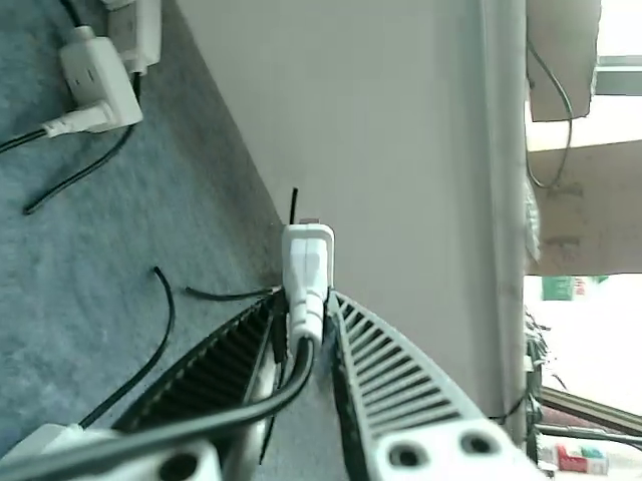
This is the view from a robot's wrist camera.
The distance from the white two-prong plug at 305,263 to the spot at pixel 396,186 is 36.3 cm.
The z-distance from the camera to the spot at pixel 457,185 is 46.6 cm.
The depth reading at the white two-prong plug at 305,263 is 13.3 cm.
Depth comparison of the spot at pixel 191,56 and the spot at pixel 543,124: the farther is the spot at pixel 543,124.
